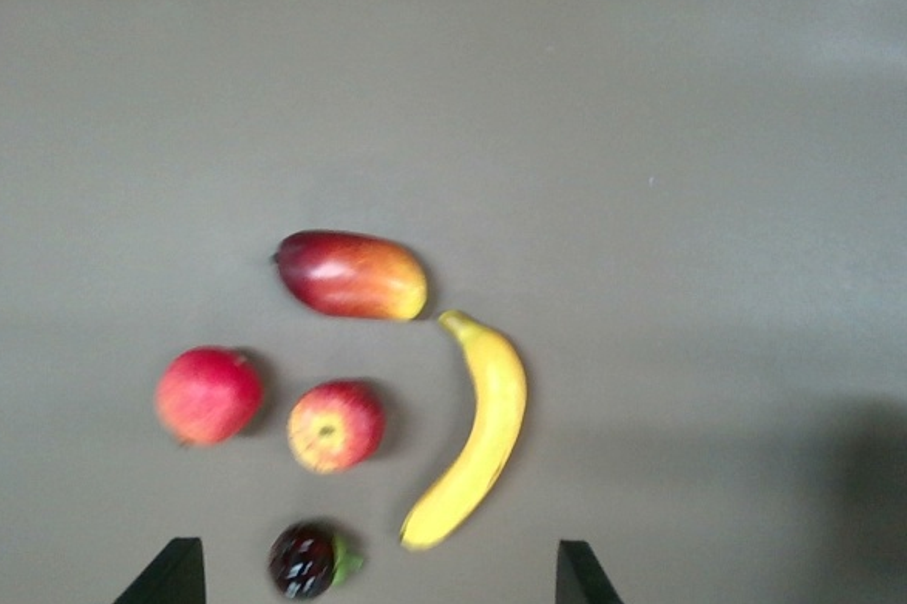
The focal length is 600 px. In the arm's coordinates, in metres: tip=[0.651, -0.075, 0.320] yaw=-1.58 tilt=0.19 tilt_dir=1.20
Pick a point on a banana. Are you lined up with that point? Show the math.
Banana: at (496, 369)
Where the gripper would land: (474, 416)
Gap right in the image ~ 0.018 m
Gap up in the image ~ 0.036 m
Image right, in the arm's axes = (cos(yaw), sin(yaw)) = (cos(-1.58), sin(-1.58)) = (-0.009, -1.000)
Image up, in the arm's axes = (-sin(yaw), cos(yaw)) = (1.000, -0.009)
Move = gap right * image right + gap up * image up = 0.018 * (-0.009, -1.000) + 0.036 * (1.000, -0.009) = (0.036, -0.018) m
Target = tip + move = (0.651, -0.075) + (0.036, -0.018) = (0.687, -0.093) m
Distance to move = sqrt(0.036**2 + (-0.018)**2) = 0.040 m
Lined up (within 0.02 m)? 0.040 >= 0.02, so no
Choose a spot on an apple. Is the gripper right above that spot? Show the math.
Apple: at (339, 416)
Where the gripper would land: (474, 416)
Gap right in the image ~ -0.097 m
Gap up in the image ~ 0.004 m
Image right, in the arm's axes = (cos(yaw), sin(yaw)) = (cos(-1.58), sin(-1.58)) = (-0.009, -1.000)
Image up, in the arm's axes = (-sin(yaw), cos(yaw)) = (1.000, -0.009)
Move = gap right * image right + gap up * image up = -0.097 * (-0.009, -1.000) + 0.004 * (1.000, -0.009) = (0.005, 0.097) m
Target = tip + move = (0.651, -0.075) + (0.005, 0.097) = (0.656, 0.022) m
Distance to move = sqrt(0.005**2 + 0.097**2) = 0.097 m
Lined up (within 0.02 m)? 0.097 >= 0.02, so no
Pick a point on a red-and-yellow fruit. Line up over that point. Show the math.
Red-and-yellow fruit: at (207, 393)
Where the gripper would land: (474, 416)
Gap right in the image ~ -0.200 m
Gap up in the image ~ 0.022 m
Image right, in the arm's axes = (cos(yaw), sin(yaw)) = (cos(-1.58), sin(-1.58)) = (-0.009, -1.000)
Image up, in the arm's axes = (-sin(yaw), cos(yaw)) = (1.000, -0.009)
Move = gap right * image right + gap up * image up = -0.200 * (-0.009, -1.000) + 0.022 * (1.000, -0.009) = (0.024, 0.200) m
Target = tip + move = (0.651, -0.075) + (0.024, 0.200) = (0.675, 0.125) m
Distance to move = sqrt(0.024**2 + 0.200**2) = 0.201 m
Lined up before moving (within 0.02 m)? 0.201 >= 0.02, so no
